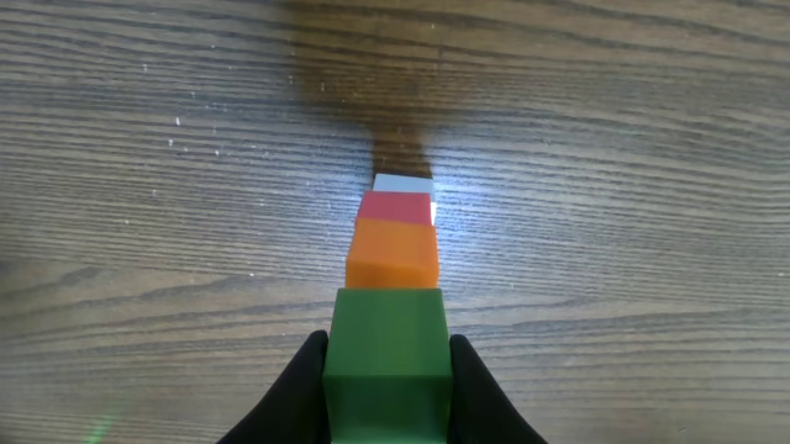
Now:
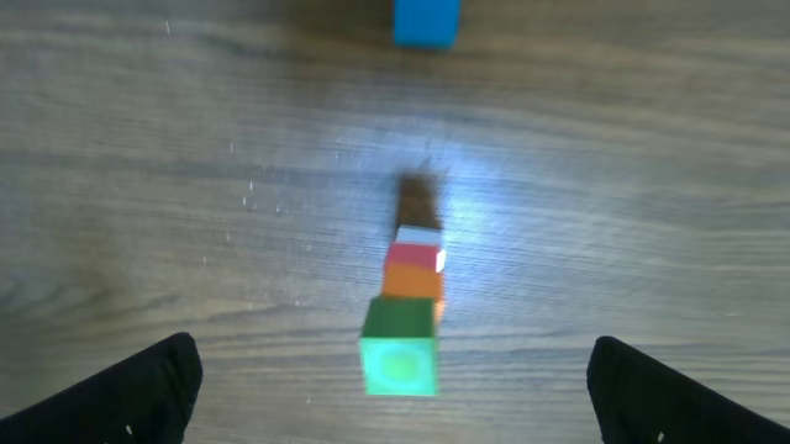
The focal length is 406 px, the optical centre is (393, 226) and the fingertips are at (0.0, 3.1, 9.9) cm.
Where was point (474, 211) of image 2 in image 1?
[476, 150]
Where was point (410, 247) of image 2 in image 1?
[394, 195]
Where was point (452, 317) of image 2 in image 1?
[446, 285]
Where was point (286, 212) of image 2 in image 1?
[229, 156]
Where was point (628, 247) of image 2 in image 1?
[667, 195]
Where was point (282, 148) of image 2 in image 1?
[215, 67]
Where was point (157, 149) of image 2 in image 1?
[40, 70]
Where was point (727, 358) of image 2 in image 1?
[770, 325]
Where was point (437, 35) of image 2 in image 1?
out of view
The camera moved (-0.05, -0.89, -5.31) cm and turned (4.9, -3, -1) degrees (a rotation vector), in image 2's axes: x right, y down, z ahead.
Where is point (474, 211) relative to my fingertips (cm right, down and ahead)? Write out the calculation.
In image 1: (476, 150)
Lens distortion: small
Without the rotation = (476, 150) rotated by (-4.9, 3, 1) degrees = (498, 186)
Shift in y = 186 - 211 = -25 px
Pixels from centre = 186 - 226 = -40 px
Depth = (focal length * move down - pixels from centre * move ahead) / shift = (406 * (-0.89) - (-40) * (-5.31)) / (-25) = (-361.34 - 212.4) / (-25) = -573.74 / (-25) = 22.9 cm
Right of the camera = (x - centre x) * depth / focal length = (474 - 393) * 22.9 / 406 = 4.6 cm
Down from the camera = (y - centre y) * depth / focal length = (211 - 226) * 22.9 / 406 = -0.8 cm
Offset = (right, down, depth) - fingertips = (4.6, -0.8, 22.9) - (0.0, 3.1, 9.9) = (4.6, -3.9, 13.0) cm
Between the fingers? no
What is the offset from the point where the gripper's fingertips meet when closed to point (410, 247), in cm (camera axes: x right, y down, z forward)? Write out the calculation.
In image 1: (394, 195)
Lens distortion: small
Without the rotation = (394, 195) rotated by (-4.9, 3, 1) degrees = (415, 230)
Shift in y = 230 - 247 = -17 px
Pixels from centre = 230 - 226 = 4 px
Depth = (focal length * move down - pixels from centre * move ahead) / shift = (406 * (-0.89) - 4 * (-5.31)) / (-17) = (-361.34 - (-21.24)) / (-17) = -340.1 / (-17) = 20.0 cm
Right of the camera = (x - centre x) * depth / focal length = (410 - 393) * 20.0 / 406 = 0.8 cm
Down from the camera = (y - centre y) * depth / focal length = (247 - 226) * 20.0 / 406 = 1.0 cm
Offset = (right, down, depth) - fingertips = (0.8, 1.0, 20.0) - (0.0, 3.1, 9.9) = (0.8, -2.1, 10.1) cm
Between the fingers? no
